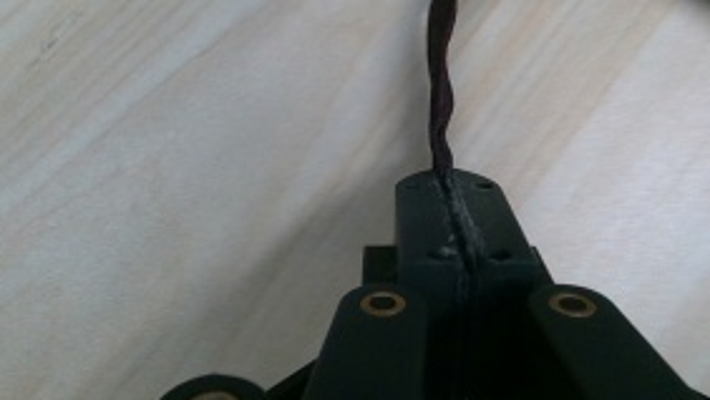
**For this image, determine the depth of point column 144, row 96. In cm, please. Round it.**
roughly 11 centimetres

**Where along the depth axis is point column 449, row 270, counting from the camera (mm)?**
roughly 76 millimetres

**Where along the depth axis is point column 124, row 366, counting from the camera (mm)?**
roughly 110 millimetres

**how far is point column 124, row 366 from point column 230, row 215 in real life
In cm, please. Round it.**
roughly 4 centimetres

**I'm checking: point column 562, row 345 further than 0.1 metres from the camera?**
no

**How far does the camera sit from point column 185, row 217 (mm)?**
roughly 113 millimetres

